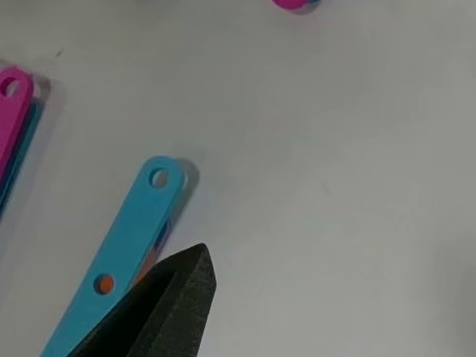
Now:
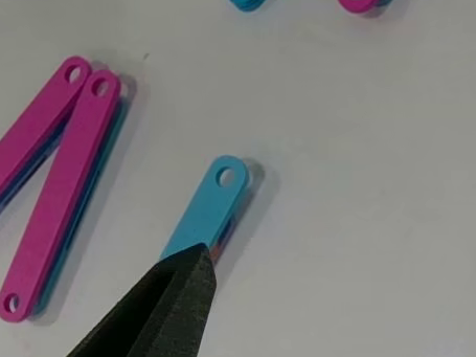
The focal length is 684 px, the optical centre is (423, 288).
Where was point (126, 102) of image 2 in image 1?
[39, 102]
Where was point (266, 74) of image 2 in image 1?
[194, 72]
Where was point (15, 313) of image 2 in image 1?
out of view
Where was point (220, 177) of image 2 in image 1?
[153, 178]
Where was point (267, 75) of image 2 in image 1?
[196, 73]
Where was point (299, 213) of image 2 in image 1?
[240, 213]
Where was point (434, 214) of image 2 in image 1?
[380, 208]
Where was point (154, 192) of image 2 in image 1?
[77, 197]
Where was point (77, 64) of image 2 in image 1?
out of view
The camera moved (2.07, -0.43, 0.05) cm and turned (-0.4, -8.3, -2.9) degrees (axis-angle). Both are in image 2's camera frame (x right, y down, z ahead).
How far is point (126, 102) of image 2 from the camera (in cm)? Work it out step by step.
Match in image 1: (39, 102)
Lens distortion: small
With the camera's turn undone = (39, 102) rotated by (0.4, 8.3, 2.9) degrees = (169, 94)
Disparity in x = 169 - 126 = 43 px
Pixels from centre = 169 - 423 = -254 px
Depth = (focal length * move right - pixels from centre * move ahead) / disparity = (684 * 2.07 - (-254) * 0.05) / 43 = (1415.88 - (-12.7)) / 43 = 1428.58 / 43 = 33.2 cm
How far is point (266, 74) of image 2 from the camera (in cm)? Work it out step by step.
Match in image 1: (194, 72)
Lens distortion: small
With the camera's turn undone = (194, 72) rotated by (0.4, 8.3, 2.9) degrees = (310, 66)
Disparity in x = 310 - 266 = 44 px
Pixels from centre = 310 - 423 = -113 px
Depth = (focal length * move right - pixels from centre * move ahead) / disparity = (684 * 2.07 - (-113) * 0.05) / 44 = (1415.88 - (-5.65)) / 44 = 1421.53 / 44 = 32.3 cm
